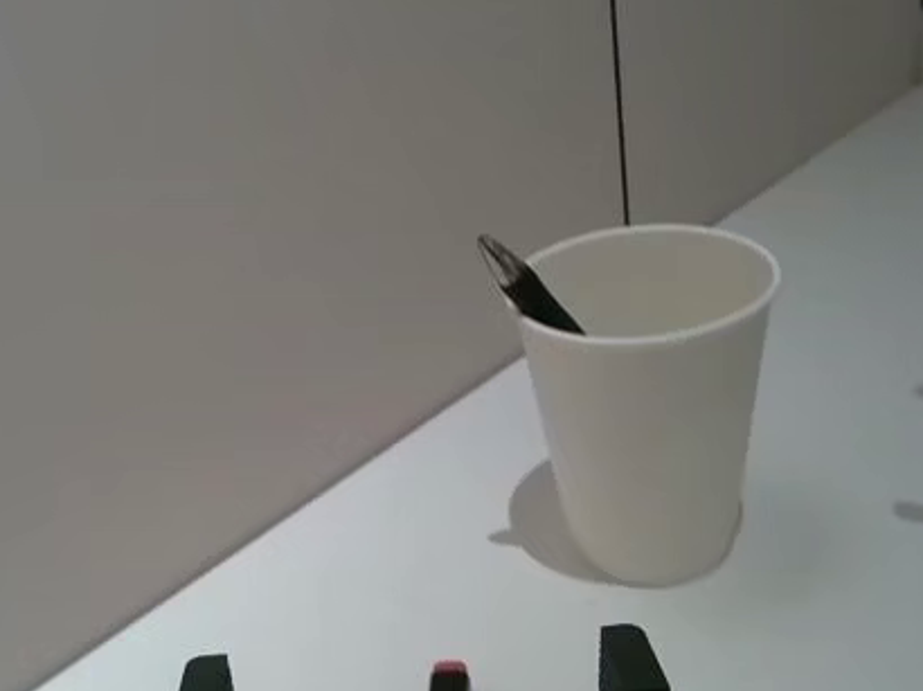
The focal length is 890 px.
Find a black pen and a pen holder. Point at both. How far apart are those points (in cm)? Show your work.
Black pen: pixel (525, 289), depth ≈ 28.3 cm
Pen holder: pixel (644, 399), depth ≈ 27.4 cm
Offset in the image plane ≈ 5.0 cm
Depth offset = 28.3 - 27.4 = 0.9 cm
Straight-line distance = √(offset in the image plane² + depth offset²) = √(5.0² + 0.9²) = 5.1 cm
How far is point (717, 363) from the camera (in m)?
0.27
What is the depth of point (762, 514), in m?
0.34
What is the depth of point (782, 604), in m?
0.30
